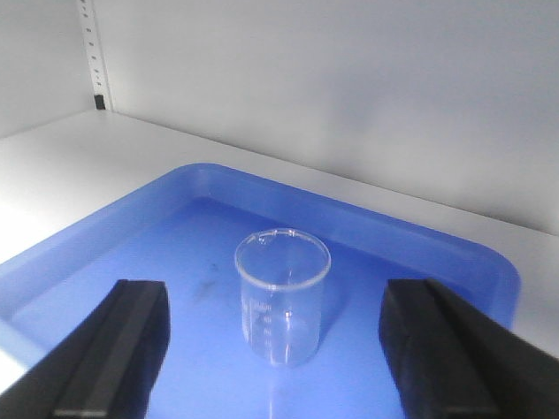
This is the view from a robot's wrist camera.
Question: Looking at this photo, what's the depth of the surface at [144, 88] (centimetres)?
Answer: I'd say 64 centimetres.

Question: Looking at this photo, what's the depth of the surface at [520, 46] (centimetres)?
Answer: I'd say 38 centimetres.

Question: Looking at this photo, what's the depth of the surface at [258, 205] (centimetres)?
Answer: I'd say 44 centimetres.

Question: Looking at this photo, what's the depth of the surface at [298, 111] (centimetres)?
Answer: I'd say 52 centimetres.

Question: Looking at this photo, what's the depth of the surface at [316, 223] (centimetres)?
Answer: I'd say 41 centimetres.

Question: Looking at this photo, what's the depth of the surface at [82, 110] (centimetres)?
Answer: I'd say 69 centimetres.

